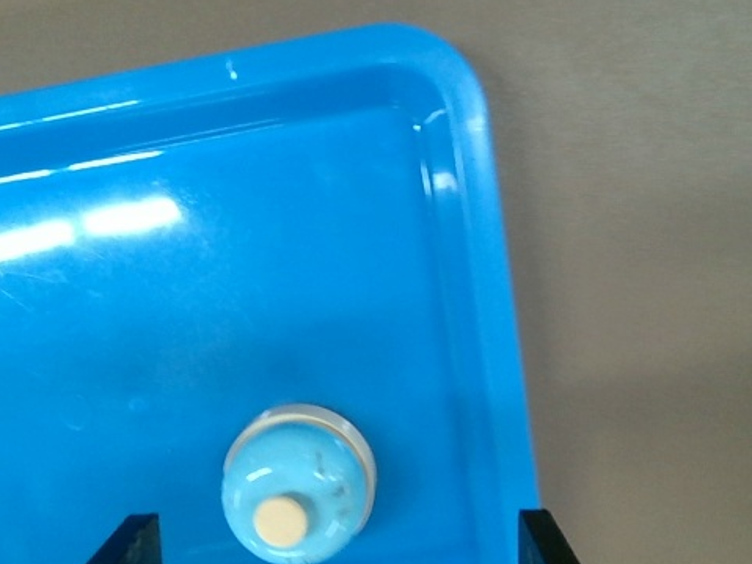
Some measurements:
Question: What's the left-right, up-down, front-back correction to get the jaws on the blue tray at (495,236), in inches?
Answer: Right by 2.1 inches, then up by 3.0 inches, then forward by 2.5 inches.

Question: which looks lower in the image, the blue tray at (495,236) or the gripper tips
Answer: The gripper tips.

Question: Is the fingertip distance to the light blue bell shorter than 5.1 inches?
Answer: Yes.

